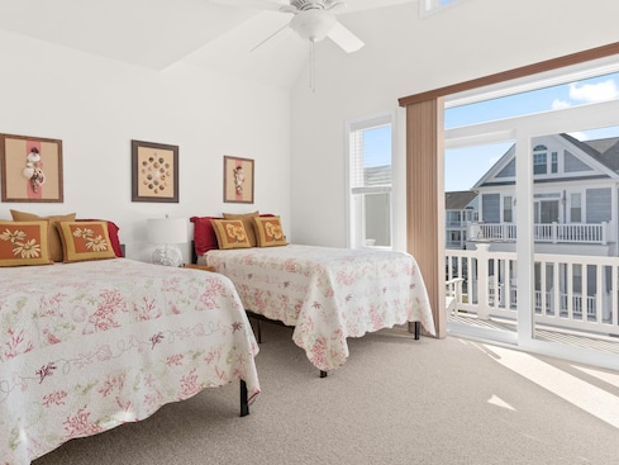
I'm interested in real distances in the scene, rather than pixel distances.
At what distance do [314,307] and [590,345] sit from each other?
2.20 metres

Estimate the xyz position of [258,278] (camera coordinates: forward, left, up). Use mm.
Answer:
(3307, 430, -375)

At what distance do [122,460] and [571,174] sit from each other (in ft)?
11.8

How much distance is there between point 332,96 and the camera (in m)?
4.65

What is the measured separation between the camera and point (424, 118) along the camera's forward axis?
3.77m

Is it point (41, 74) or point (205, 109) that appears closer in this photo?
point (41, 74)

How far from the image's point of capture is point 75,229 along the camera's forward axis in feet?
9.69

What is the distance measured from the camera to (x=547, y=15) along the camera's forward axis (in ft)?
10.3

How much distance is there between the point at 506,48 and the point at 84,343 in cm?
364

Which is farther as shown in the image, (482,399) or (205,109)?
(205,109)

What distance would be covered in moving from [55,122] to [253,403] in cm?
283

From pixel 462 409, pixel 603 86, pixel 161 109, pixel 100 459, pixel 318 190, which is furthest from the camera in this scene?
pixel 318 190

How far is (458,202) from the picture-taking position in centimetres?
398

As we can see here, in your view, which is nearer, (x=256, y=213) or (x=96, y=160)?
(x=96, y=160)

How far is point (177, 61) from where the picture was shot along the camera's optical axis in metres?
3.78

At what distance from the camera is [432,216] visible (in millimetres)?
3756

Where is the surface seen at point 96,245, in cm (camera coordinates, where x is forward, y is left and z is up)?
(300, 167, -10)

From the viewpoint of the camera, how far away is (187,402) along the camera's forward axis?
2318mm

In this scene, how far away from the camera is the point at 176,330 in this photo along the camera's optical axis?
191 centimetres

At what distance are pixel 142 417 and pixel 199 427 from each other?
15.1 inches

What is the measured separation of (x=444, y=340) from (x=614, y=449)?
5.68 ft

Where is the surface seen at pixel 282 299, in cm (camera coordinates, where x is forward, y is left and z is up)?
(308, 21, -51)

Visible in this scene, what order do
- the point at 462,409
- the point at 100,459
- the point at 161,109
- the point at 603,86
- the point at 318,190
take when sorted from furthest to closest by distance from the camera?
the point at 318,190
the point at 161,109
the point at 603,86
the point at 462,409
the point at 100,459
